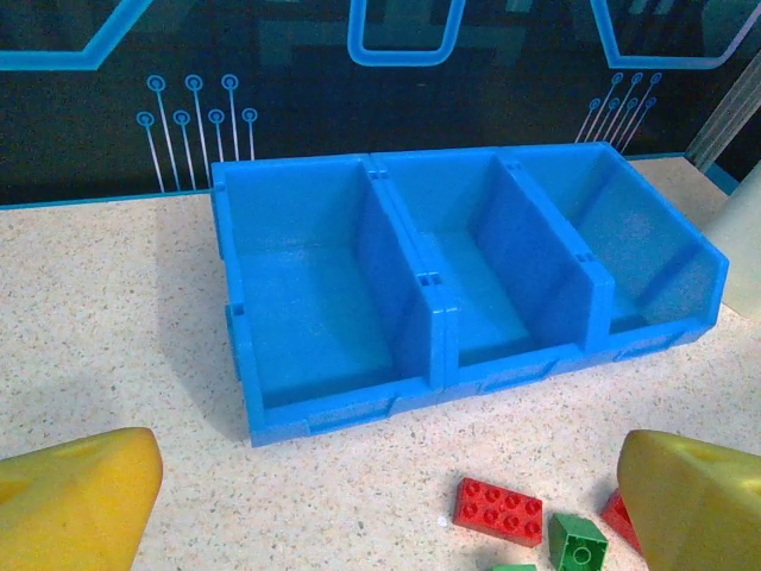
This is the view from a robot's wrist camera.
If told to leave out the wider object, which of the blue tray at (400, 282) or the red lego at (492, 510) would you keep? the red lego
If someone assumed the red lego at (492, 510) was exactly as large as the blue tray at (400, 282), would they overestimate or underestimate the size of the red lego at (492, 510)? overestimate
